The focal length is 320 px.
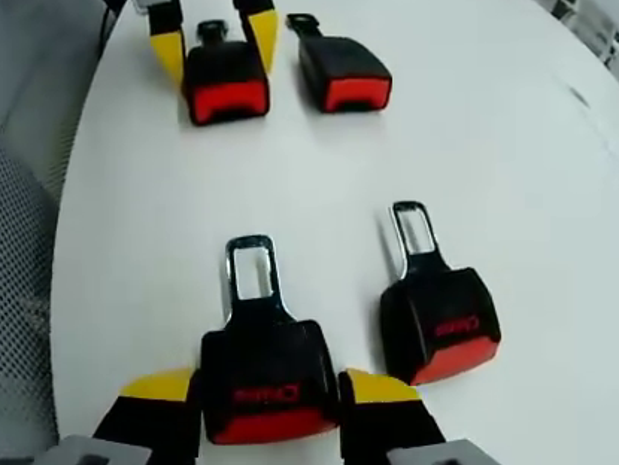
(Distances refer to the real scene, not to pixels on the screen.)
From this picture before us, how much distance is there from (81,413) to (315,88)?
238mm

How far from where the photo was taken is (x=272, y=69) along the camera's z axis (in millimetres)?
227

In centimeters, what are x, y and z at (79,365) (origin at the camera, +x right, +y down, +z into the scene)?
(-11.0, 6.9, 11.6)

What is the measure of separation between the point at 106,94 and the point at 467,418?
33.1 cm

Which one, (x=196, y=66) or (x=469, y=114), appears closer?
(x=196, y=66)

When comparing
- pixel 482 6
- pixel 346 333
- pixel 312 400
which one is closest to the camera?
pixel 312 400

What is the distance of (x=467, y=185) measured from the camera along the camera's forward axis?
19.9 centimetres

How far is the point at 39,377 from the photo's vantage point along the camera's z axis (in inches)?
4.42

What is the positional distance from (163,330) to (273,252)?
66 mm

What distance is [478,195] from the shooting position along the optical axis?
0.196 m

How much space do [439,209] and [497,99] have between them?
0.180 m

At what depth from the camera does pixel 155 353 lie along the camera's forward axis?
0.127 m

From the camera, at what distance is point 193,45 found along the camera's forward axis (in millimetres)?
236

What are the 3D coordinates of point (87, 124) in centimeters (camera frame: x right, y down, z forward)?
(-16.2, -8.1, 18.2)

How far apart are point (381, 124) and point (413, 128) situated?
26 millimetres

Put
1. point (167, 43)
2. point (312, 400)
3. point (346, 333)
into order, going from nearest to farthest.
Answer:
1. point (312, 400)
2. point (346, 333)
3. point (167, 43)

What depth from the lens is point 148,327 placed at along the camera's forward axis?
0.433 feet

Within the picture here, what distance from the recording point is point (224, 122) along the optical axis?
194 millimetres

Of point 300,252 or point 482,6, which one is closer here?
point 300,252

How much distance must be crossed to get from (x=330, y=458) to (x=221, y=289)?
97mm

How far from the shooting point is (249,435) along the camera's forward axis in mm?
97

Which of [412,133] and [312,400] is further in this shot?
[412,133]

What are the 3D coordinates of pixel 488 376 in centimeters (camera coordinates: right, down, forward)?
(10.2, 7.9, 14.3)
